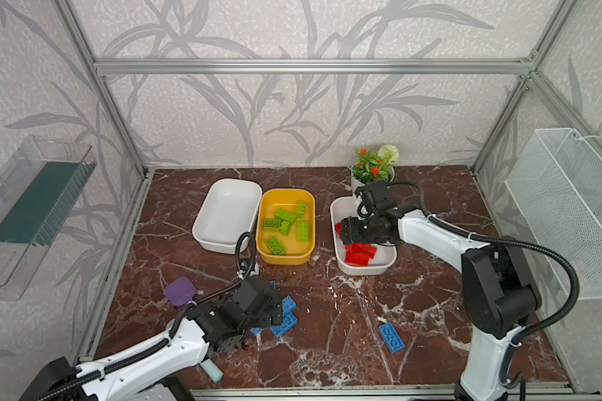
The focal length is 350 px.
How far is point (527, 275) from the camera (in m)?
0.528
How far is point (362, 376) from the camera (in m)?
0.808
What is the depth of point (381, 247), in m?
1.030
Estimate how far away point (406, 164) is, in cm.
127.0
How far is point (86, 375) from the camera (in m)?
0.435
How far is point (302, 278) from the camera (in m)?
0.969
